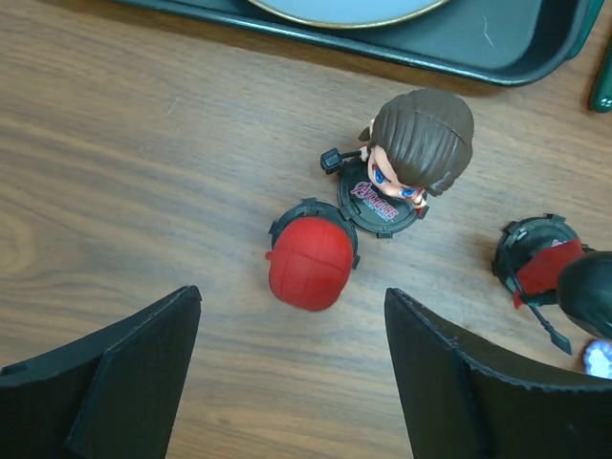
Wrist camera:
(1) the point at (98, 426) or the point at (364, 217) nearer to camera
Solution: point at (98, 426)
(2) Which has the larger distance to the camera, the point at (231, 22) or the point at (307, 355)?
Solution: point at (307, 355)
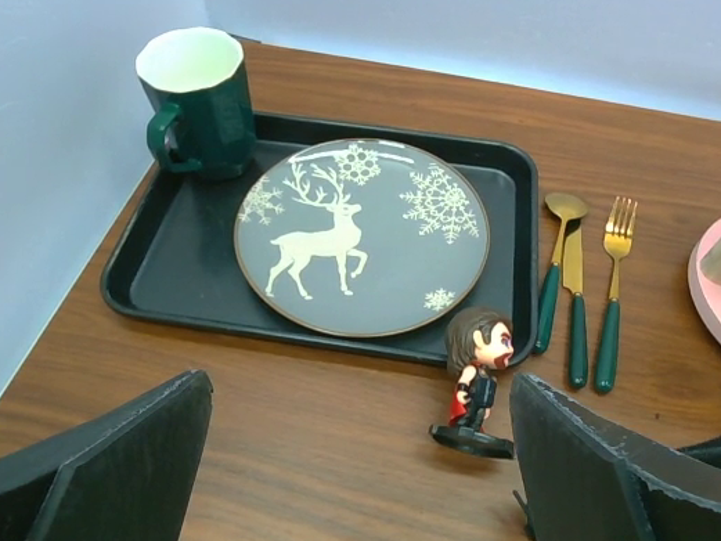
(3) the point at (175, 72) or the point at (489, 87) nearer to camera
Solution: point at (175, 72)
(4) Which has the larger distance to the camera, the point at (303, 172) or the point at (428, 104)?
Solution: point at (428, 104)
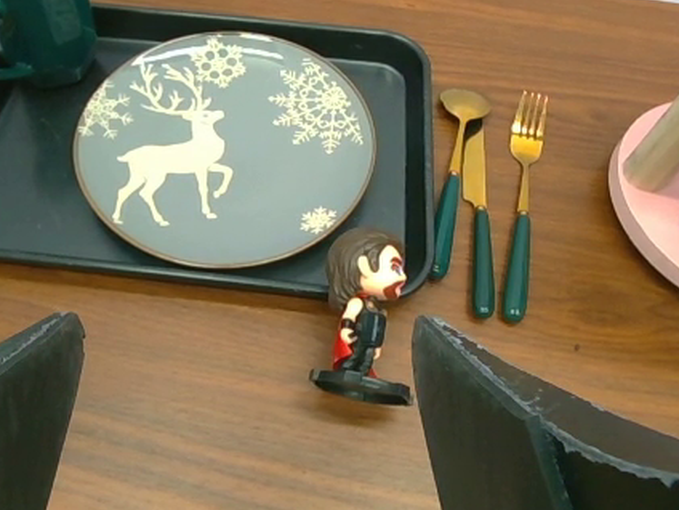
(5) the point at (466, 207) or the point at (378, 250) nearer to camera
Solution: point at (378, 250)
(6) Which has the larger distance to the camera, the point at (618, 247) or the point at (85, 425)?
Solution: point at (618, 247)
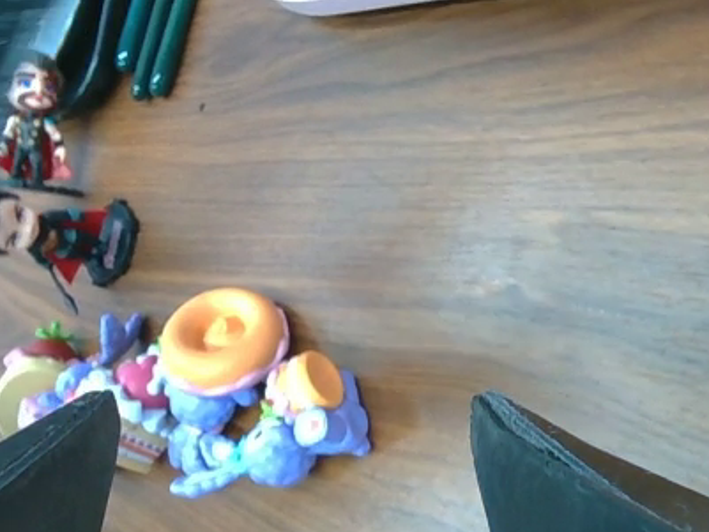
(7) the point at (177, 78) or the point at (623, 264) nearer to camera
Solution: point at (623, 264)
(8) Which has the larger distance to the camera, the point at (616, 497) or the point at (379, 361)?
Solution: point at (379, 361)
